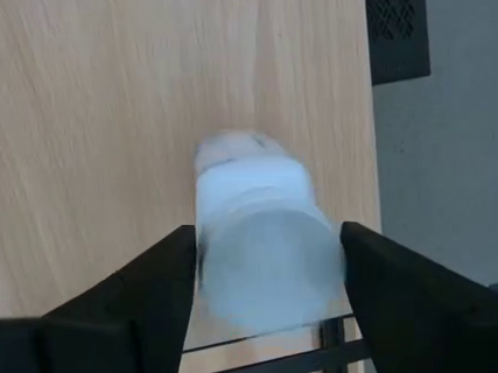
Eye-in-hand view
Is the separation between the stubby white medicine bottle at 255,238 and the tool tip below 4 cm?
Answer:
yes
